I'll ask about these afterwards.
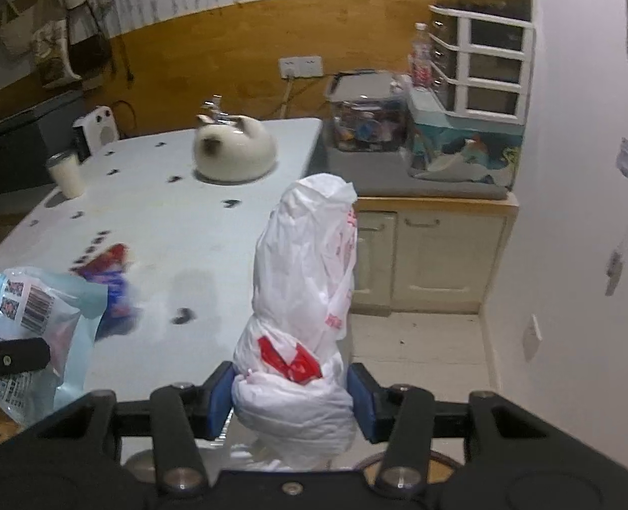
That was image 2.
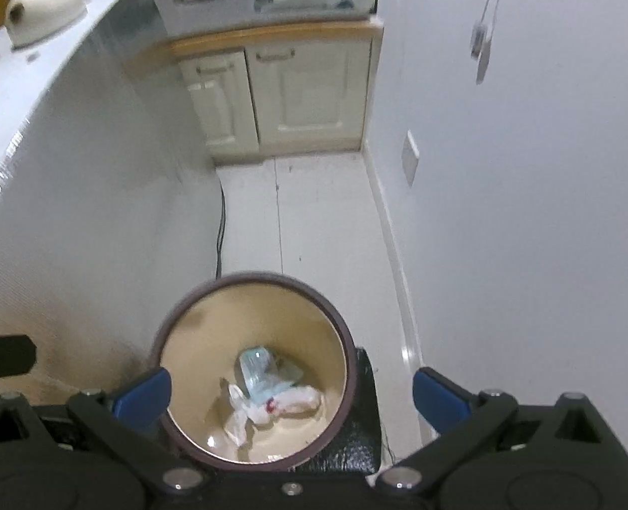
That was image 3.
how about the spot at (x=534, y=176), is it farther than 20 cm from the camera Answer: yes
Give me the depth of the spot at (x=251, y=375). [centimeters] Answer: 59 cm
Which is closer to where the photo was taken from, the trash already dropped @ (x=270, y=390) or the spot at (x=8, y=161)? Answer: the spot at (x=8, y=161)
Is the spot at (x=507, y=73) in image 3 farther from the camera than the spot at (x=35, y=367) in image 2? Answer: yes
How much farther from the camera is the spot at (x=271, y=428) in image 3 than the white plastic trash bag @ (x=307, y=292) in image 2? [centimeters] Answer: 47 cm
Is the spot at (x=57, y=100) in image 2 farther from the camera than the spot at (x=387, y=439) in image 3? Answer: yes
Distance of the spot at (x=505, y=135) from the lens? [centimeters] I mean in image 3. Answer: 43 cm
